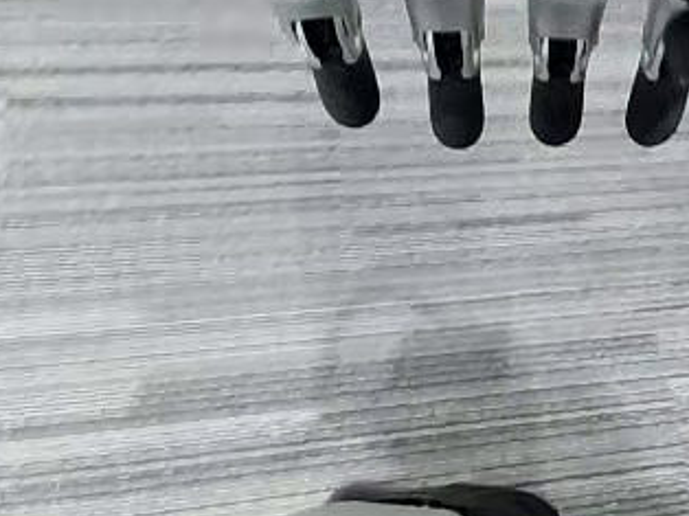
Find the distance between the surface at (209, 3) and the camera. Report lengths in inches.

25.7 in

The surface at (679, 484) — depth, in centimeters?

50.5 cm

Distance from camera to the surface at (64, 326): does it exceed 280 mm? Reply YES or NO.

YES

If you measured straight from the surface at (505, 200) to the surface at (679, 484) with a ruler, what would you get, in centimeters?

27.5 cm

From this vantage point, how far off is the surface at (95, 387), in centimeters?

56.7 cm

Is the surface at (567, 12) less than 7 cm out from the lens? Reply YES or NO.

NO

